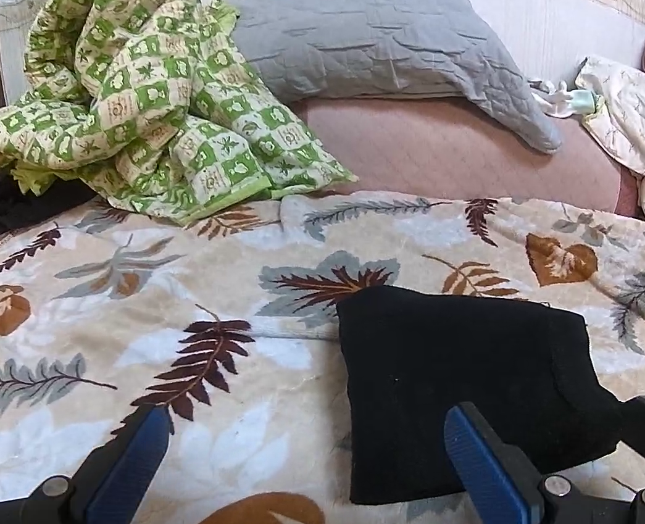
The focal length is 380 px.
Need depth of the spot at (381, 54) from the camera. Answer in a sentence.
Judging by eye, the spot at (381, 54) is 520 mm from the camera.

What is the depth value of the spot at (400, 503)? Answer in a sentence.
Looking through the camera, the spot at (400, 503) is about 192 mm away.

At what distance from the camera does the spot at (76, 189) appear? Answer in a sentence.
The image puts the spot at (76, 189) at a depth of 533 mm.

